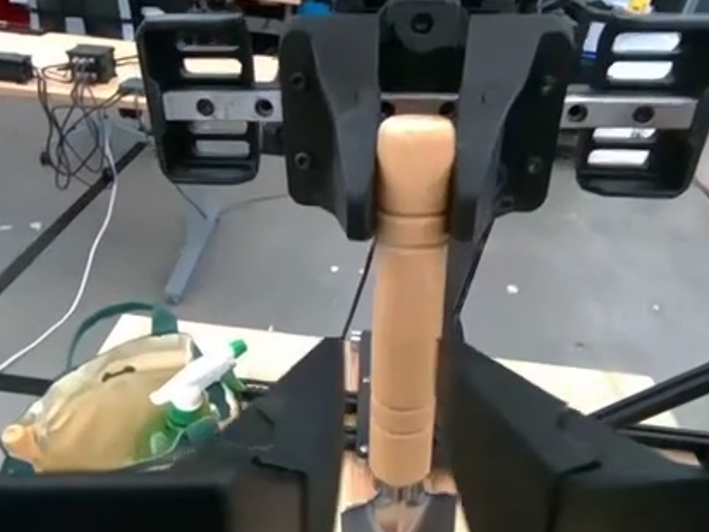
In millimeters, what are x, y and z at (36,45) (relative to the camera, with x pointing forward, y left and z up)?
(2027, 1180, 819)

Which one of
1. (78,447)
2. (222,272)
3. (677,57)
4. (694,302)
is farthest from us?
(694,302)

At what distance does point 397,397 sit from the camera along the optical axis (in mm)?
138

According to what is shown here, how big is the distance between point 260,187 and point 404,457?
3.011 m

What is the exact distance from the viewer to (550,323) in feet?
7.557

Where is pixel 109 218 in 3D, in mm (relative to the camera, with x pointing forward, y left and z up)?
(2618, 1171, 225)

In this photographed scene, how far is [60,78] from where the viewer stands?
177.3cm

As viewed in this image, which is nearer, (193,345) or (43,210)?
(193,345)

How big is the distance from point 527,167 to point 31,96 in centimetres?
196.1

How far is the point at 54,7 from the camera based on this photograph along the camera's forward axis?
8.816 ft

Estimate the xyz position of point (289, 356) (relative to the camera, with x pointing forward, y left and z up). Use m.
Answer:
(0.740, 0.087, -0.120)

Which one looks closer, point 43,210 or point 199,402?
point 199,402

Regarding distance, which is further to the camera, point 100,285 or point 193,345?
point 100,285

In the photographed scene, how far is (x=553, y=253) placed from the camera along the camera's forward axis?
2.795 meters

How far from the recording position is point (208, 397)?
0.487 metres

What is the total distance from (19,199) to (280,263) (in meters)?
1.360

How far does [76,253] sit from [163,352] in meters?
2.076

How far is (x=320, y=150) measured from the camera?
0.575 feet

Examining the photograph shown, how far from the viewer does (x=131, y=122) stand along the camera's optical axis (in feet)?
10.395

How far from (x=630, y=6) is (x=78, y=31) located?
10.072ft

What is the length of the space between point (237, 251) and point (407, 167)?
2.457 meters

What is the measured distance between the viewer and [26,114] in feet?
11.909

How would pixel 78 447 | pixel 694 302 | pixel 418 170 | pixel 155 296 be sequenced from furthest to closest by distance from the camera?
1. pixel 694 302
2. pixel 155 296
3. pixel 78 447
4. pixel 418 170
